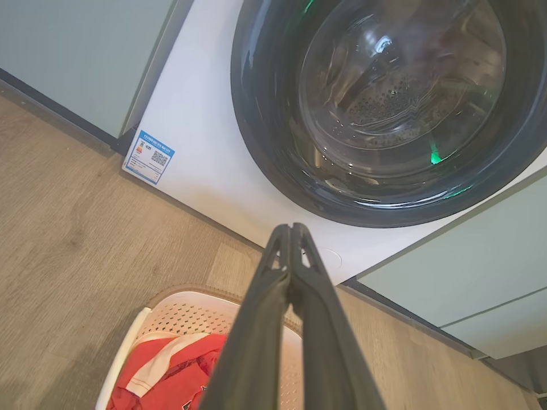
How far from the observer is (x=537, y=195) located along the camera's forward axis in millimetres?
486

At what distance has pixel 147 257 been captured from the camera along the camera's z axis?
53.2 centimetres

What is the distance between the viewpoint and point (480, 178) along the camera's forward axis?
1.383ft

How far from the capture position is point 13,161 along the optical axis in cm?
49.2

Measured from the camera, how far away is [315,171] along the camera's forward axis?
18.51 inches

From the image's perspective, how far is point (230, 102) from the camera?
435 millimetres

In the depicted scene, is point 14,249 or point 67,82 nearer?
point 14,249

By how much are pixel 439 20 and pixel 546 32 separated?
0.13m

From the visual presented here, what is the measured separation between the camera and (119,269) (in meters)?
0.49

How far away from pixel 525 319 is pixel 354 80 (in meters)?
0.96

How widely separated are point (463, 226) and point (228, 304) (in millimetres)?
496

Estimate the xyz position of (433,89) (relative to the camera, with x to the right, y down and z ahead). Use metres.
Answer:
(0.241, -0.176, 0.394)

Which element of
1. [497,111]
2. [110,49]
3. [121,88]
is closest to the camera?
[497,111]

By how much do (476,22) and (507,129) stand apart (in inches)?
6.35

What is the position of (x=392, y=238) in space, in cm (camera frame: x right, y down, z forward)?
(25.9, 7.3, 58.7)

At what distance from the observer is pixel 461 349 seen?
1.00 meters

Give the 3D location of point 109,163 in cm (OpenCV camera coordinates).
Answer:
(-33.5, -8.6, 59.5)

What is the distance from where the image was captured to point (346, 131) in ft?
1.50

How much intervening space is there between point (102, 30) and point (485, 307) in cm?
109.4

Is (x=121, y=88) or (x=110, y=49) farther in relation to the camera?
(x=121, y=88)

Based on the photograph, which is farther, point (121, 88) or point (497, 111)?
point (121, 88)

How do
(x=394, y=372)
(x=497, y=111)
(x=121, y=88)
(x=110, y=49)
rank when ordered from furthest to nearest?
(x=394, y=372) > (x=121, y=88) > (x=110, y=49) > (x=497, y=111)

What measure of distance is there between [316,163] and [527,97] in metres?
0.32
